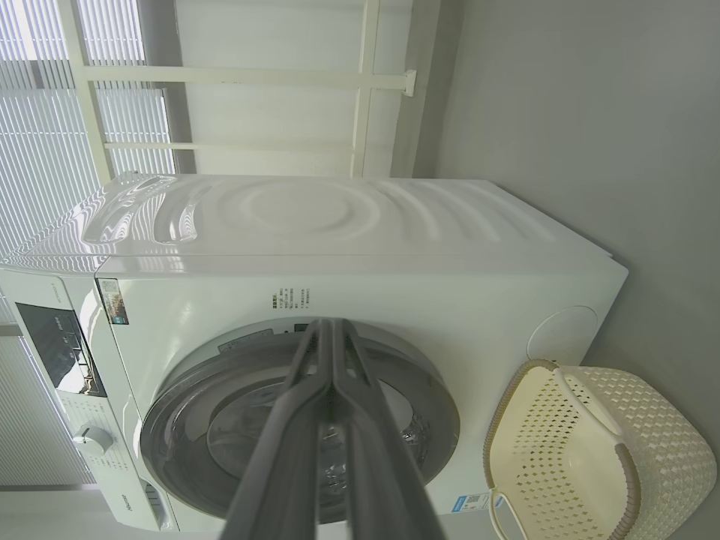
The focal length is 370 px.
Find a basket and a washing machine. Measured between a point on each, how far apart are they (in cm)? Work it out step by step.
Basket: at (600, 460), depth ≈ 57.4 cm
Washing machine: at (169, 287), depth ≈ 44.4 cm
Gap in the image plane ≈ 68.9 cm
Depth gap = 57.4 - 44.4 = 13.0 cm
Total distance = sqrt(gap in the image plane^2 + depth gap^2) = sqrt(68.9^2 + 13.0^2) = 70.1 cm
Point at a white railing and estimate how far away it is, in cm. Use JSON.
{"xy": [367, 81], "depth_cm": 120.2}
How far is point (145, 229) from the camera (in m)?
0.545
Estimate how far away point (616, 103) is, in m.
0.538
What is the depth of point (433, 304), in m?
0.492
